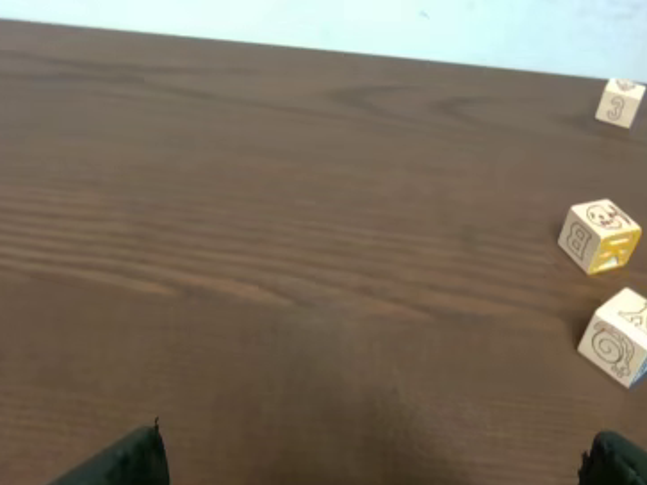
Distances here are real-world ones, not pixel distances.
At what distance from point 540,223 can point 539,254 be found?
33 mm

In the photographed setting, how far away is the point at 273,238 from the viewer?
344 millimetres

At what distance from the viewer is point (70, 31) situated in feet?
1.896

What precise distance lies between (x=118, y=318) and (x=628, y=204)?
1.086ft

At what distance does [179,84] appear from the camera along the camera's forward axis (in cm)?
49.9

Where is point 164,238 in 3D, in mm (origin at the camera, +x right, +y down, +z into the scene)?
(-90, -2, 341)

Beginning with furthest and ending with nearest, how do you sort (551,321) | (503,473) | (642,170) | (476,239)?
1. (642,170)
2. (476,239)
3. (551,321)
4. (503,473)

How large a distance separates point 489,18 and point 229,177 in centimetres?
30.7

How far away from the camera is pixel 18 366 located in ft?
0.883

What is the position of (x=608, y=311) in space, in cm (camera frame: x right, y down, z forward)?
(13.5, 3.3, 26.3)

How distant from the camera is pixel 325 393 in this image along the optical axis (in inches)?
10.21

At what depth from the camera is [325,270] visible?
0.324 meters

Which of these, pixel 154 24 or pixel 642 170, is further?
pixel 154 24

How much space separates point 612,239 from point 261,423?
21.3 cm

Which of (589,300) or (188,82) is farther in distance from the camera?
(188,82)

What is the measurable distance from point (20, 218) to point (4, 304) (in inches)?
2.83

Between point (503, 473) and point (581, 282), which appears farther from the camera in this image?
point (581, 282)

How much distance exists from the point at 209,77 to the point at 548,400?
1.271 ft

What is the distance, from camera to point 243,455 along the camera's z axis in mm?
236

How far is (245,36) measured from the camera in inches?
22.67

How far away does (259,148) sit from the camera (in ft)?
1.382

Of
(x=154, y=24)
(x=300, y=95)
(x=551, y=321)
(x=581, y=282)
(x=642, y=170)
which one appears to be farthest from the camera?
(x=154, y=24)

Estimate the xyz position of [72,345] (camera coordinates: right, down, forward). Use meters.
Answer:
(-0.116, 0.048, 0.279)
